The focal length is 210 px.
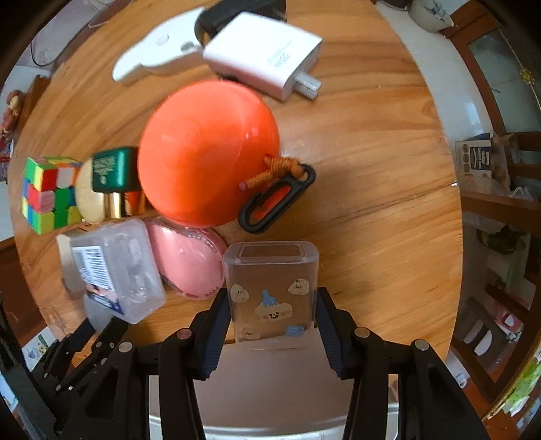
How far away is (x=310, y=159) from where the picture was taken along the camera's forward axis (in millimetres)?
100

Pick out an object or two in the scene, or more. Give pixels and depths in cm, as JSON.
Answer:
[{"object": "pink oval case", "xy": [189, 262], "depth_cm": 10.9}]

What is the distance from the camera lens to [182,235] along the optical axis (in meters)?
0.106

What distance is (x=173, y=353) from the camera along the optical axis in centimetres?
6.1

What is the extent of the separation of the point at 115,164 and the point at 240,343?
11.6 cm

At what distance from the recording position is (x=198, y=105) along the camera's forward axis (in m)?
0.060

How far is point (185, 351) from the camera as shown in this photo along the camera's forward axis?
66mm

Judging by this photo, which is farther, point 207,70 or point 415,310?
point 415,310

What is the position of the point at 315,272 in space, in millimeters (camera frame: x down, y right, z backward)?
(16, 20, -98)

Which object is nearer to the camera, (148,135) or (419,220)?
(148,135)

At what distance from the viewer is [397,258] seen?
110mm

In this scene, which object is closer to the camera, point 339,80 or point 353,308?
point 339,80

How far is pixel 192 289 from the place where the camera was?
114mm

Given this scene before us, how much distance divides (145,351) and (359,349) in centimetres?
8.6

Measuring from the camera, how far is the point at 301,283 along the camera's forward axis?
9.8 centimetres

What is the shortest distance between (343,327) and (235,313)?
55mm

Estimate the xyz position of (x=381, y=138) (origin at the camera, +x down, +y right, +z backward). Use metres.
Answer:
(-0.055, 0.059, -0.094)

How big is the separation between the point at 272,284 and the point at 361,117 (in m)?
0.100
